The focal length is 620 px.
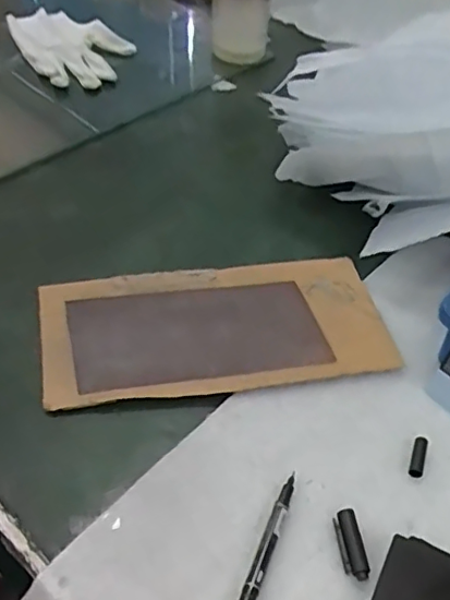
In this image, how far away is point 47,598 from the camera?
1.173ft

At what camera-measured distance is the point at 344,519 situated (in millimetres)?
386

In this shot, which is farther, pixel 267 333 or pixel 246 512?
pixel 267 333

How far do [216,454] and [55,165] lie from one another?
0.358 m

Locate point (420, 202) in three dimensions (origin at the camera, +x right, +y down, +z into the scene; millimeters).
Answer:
(168, -82, 542)

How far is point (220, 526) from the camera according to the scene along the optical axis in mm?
391

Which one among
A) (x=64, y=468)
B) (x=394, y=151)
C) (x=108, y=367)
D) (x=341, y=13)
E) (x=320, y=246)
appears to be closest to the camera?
(x=64, y=468)

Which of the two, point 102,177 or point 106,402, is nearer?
point 106,402

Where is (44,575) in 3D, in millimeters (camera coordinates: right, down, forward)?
(-112, 169, 366)

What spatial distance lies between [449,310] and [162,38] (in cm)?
51.0

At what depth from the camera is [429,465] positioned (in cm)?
42.3

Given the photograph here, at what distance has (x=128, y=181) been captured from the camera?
0.650 m

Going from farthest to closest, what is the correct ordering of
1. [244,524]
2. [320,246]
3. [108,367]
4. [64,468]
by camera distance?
[320,246]
[108,367]
[64,468]
[244,524]

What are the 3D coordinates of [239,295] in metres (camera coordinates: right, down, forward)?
(0.012, -0.003, 0.532)

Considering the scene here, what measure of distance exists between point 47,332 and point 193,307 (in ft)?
0.391

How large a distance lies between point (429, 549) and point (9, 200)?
1.600 feet

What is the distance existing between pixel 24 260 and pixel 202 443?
0.996 ft

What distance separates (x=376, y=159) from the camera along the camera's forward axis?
0.551 m

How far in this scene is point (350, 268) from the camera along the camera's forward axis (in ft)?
1.838

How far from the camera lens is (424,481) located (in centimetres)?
41.6

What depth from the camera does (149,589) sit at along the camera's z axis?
36.6 centimetres

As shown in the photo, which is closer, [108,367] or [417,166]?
[108,367]

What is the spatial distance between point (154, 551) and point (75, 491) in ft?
0.239
